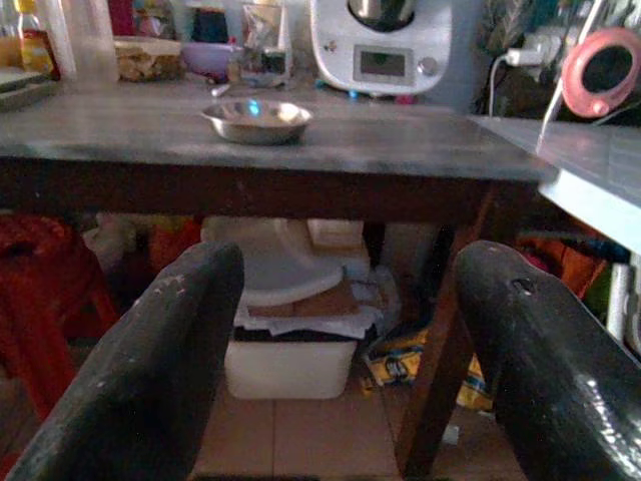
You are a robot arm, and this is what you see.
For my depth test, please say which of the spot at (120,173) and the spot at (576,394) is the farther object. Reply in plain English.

Probably the spot at (120,173).

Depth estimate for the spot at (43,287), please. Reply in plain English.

Approximately 596 mm.

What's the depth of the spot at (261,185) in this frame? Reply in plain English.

Maybe 454 mm.

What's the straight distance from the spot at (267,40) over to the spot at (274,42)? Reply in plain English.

About 16 mm.

